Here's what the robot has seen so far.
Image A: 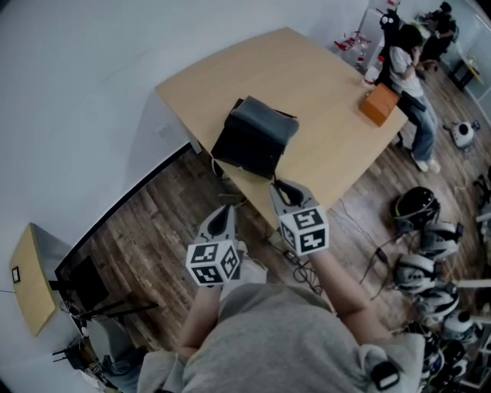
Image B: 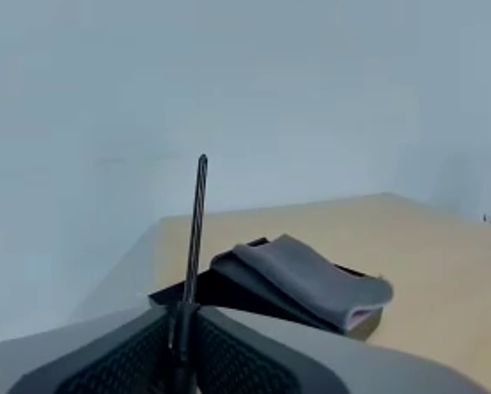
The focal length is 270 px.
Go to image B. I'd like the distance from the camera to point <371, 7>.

95.7 centimetres

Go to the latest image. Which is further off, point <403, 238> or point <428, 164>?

Point <428, 164>

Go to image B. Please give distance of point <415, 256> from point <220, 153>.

64.7 centimetres

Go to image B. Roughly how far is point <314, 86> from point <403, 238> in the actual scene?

60.7 centimetres

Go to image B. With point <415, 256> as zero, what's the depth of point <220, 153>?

32.9 centimetres

